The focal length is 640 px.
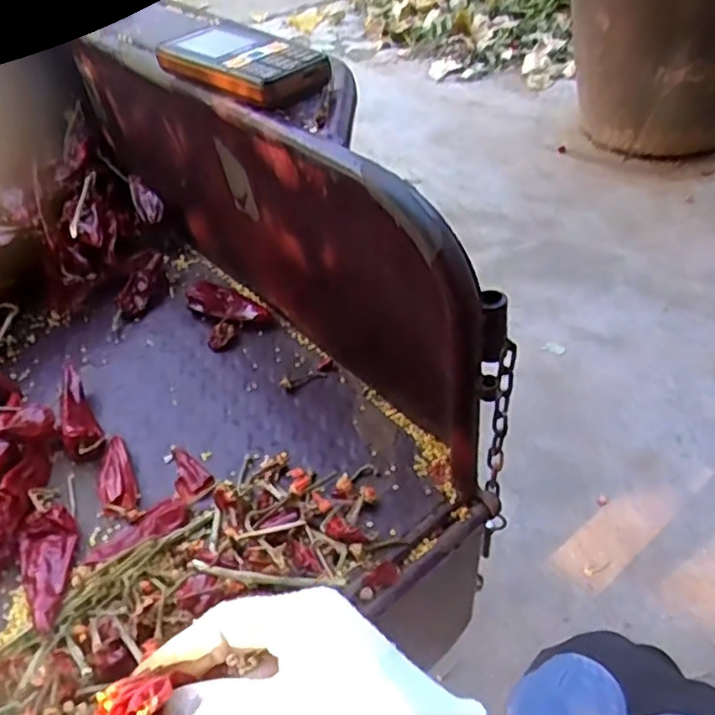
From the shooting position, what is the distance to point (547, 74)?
1771 mm

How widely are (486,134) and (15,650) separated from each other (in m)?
1.49

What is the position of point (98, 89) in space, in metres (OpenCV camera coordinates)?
(-0.271, -0.281, 0.676)

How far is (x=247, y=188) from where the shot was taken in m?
0.52

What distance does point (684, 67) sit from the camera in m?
1.27

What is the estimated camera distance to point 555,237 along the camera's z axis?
129.6cm

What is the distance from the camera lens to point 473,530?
454mm

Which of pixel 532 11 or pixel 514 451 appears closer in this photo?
pixel 514 451

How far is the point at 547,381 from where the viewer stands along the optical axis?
3.646ft

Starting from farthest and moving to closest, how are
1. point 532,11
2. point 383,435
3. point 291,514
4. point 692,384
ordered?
point 532,11 > point 692,384 > point 383,435 > point 291,514

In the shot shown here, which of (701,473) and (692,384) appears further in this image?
(692,384)

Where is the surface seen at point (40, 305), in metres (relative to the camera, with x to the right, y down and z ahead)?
(-0.325, -0.054, 0.661)

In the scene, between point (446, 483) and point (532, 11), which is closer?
point (446, 483)

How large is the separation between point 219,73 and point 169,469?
292mm

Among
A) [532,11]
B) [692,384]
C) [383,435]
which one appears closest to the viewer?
[383,435]

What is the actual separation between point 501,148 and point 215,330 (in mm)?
1173

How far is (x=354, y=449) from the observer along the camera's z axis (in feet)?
1.65

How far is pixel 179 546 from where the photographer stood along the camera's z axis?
450mm

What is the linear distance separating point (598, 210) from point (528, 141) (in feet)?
0.95

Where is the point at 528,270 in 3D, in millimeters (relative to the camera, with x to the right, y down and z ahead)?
(336, -171, 1267)

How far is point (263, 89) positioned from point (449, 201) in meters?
1.14

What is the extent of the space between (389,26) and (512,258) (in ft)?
3.82

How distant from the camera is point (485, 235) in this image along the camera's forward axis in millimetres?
1343
